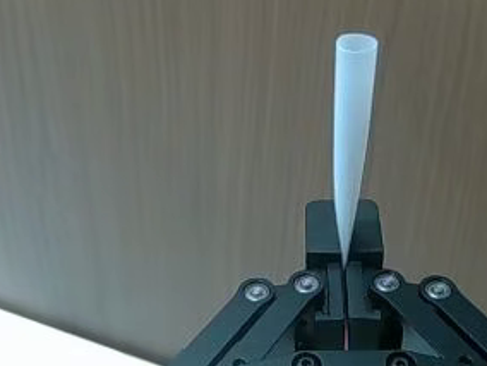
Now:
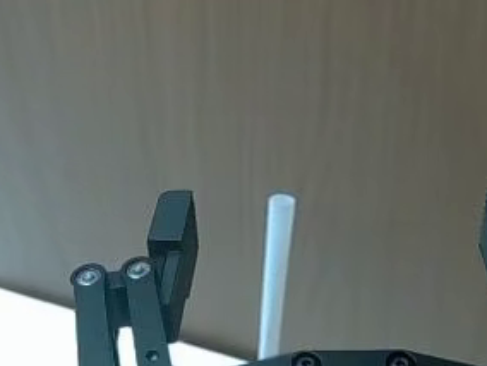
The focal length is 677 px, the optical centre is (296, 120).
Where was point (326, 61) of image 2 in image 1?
[371, 144]
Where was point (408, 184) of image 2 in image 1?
[439, 257]
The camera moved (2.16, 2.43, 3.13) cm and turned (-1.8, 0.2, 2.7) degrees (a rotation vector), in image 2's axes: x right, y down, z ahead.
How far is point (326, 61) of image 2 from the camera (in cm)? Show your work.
Same point in image 1: (371, 144)
Lens distortion: small
With the camera's turn undone = (371, 144) rotated by (1.8, -0.2, -2.7) degrees = (369, 119)
Disparity in y = 119 - 61 = 58 px
Pixels from centre = 119 - 120 = -1 px
Depth = (focal length · move down - pixels from centre · move ahead) / disparity = (677 · 2.43 - (-1) · 3.13) / 58 = (1645.11 - (-3.13)) / 58 = 1648.24 / 58 = 28.4 cm
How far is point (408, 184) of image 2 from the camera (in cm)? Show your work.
Same point in image 1: (439, 257)
Lens distortion: small
With the camera's turn undone = (439, 257) rotated by (1.8, -0.2, -2.7) degrees = (441, 228)
Disparity in y = 228 - 184 = 44 px
Pixels from centre = 228 - 120 = 108 px
Depth = (focal length · move down - pixels from centre · move ahead) / disparity = (677 · 2.43 - 108 · 3.13) / 44 = (1645.11 - 338.04) / 44 = 1307.07 / 44 = 29.7 cm
